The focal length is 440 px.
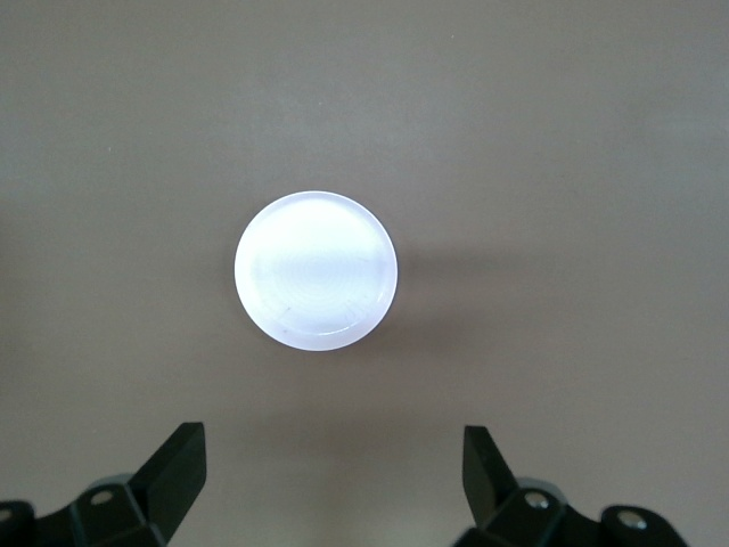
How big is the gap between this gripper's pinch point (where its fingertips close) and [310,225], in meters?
0.368

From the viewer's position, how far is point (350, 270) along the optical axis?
519 mm

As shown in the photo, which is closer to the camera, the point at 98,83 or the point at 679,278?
the point at 98,83

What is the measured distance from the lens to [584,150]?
50.3 cm

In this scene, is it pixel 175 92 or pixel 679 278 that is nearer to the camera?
pixel 175 92

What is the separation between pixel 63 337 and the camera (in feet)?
1.736

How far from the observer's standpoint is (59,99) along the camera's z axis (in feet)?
1.575

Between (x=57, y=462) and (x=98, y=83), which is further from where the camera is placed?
(x=57, y=462)

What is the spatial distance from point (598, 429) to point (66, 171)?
2.353ft

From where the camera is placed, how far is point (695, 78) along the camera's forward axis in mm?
492

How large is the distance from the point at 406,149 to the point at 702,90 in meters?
0.342

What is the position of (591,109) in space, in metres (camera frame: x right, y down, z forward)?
(0.254, -0.187, 0.495)

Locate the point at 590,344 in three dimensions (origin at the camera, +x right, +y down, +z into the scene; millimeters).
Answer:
(278, 86, 546)

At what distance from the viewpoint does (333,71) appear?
1.582ft

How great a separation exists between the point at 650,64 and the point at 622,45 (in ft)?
0.130

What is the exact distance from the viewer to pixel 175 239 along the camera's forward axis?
1.678 feet

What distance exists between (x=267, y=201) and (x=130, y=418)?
0.326 meters

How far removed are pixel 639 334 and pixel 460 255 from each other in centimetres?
25.0

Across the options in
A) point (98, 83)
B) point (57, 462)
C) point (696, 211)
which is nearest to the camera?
point (98, 83)

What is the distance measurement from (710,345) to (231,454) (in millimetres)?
622

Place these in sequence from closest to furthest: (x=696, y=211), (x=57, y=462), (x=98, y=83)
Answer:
(x=98, y=83), (x=696, y=211), (x=57, y=462)

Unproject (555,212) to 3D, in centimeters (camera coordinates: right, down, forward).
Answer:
(22.1, -7.4, 51.6)

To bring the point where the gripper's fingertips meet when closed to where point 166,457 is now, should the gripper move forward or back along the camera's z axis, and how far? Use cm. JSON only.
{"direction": "back", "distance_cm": 3.9}

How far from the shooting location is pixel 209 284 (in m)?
0.522

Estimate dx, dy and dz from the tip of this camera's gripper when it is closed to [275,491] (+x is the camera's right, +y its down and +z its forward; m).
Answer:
(-0.110, 0.223, 0.409)

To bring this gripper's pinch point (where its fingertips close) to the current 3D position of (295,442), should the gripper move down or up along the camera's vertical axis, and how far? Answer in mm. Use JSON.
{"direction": "down", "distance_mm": 154}

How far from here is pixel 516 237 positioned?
52.0 centimetres
